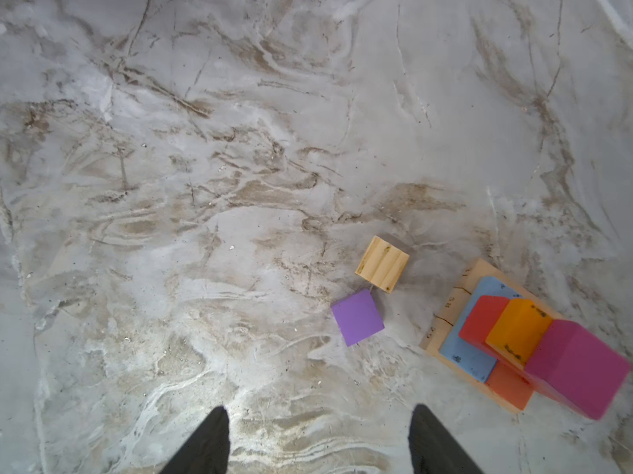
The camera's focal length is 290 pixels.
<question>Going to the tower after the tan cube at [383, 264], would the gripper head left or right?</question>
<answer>right</answer>
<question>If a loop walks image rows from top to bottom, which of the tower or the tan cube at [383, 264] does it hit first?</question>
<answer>the tan cube</answer>
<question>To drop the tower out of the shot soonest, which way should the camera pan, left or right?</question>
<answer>left</answer>
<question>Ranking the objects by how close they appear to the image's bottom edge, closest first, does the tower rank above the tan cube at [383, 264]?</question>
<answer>yes</answer>
